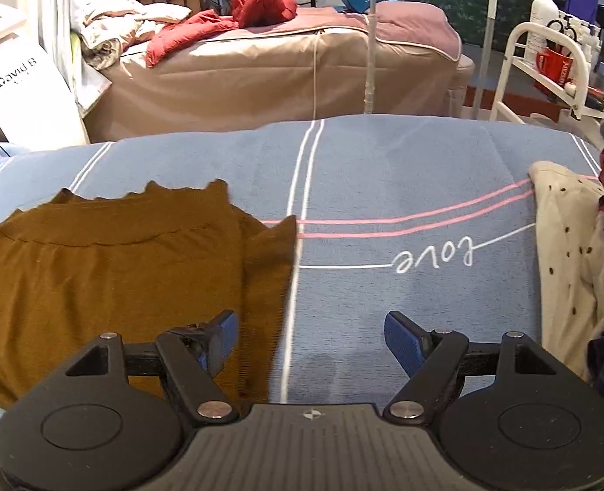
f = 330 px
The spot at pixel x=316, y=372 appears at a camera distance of 7.4 in.
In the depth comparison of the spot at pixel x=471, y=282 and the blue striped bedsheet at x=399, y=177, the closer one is the spot at pixel x=471, y=282.
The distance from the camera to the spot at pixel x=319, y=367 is 7.5 in.
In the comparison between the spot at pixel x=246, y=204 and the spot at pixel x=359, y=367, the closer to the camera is the spot at pixel x=359, y=367.
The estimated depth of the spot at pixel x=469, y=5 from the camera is 84.3 in.
